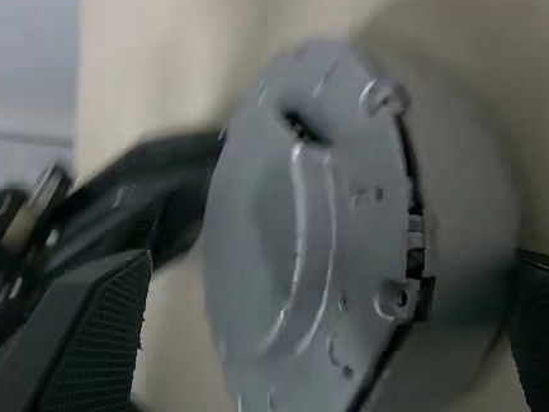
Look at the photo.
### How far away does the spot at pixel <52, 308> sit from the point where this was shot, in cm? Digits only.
7.1

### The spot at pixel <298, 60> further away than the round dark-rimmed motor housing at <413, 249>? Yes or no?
yes

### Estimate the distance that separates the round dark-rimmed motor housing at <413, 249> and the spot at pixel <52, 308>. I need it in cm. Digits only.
5.6

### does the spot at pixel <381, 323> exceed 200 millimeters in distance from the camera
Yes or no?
no

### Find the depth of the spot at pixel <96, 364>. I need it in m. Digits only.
0.072

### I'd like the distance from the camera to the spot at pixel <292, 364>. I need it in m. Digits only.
0.100

